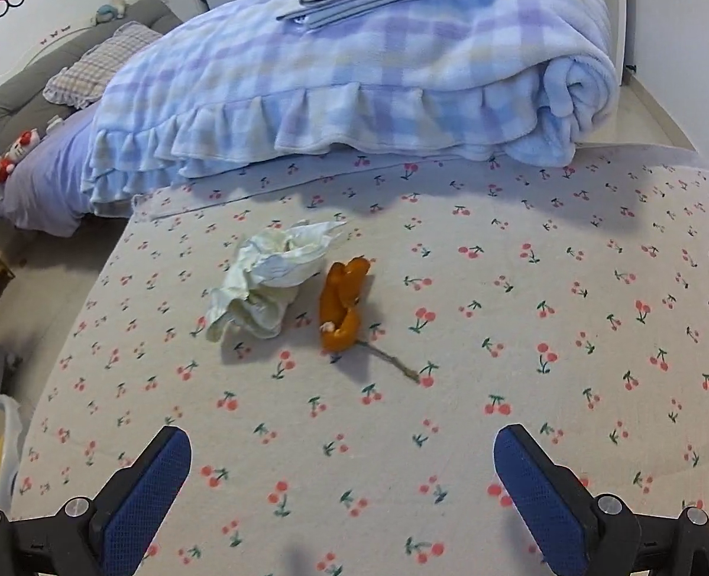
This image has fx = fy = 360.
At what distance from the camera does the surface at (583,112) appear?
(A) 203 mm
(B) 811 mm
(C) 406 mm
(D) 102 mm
A
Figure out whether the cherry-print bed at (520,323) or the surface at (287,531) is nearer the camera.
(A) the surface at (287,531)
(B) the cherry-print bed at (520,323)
A
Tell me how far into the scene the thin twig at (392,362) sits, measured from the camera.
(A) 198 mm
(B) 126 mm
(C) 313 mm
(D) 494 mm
A
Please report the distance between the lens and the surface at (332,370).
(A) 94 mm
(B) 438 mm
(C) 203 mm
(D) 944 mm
C
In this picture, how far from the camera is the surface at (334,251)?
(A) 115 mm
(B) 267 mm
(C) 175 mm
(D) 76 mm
B
